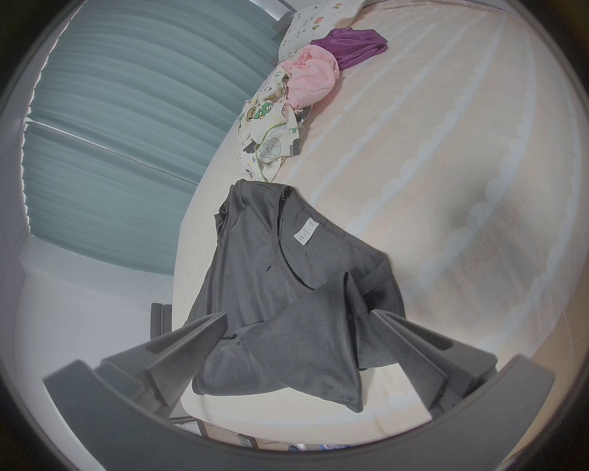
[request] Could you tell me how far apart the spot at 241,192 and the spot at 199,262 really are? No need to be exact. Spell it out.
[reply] Thirteen inches
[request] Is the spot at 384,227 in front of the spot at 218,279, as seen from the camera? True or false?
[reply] True
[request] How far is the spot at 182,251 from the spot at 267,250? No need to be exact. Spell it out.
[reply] Thirty-six inches
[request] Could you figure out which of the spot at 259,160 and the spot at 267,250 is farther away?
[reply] The spot at 259,160
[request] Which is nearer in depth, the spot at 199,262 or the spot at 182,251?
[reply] The spot at 199,262
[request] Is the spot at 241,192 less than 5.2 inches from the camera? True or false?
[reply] False
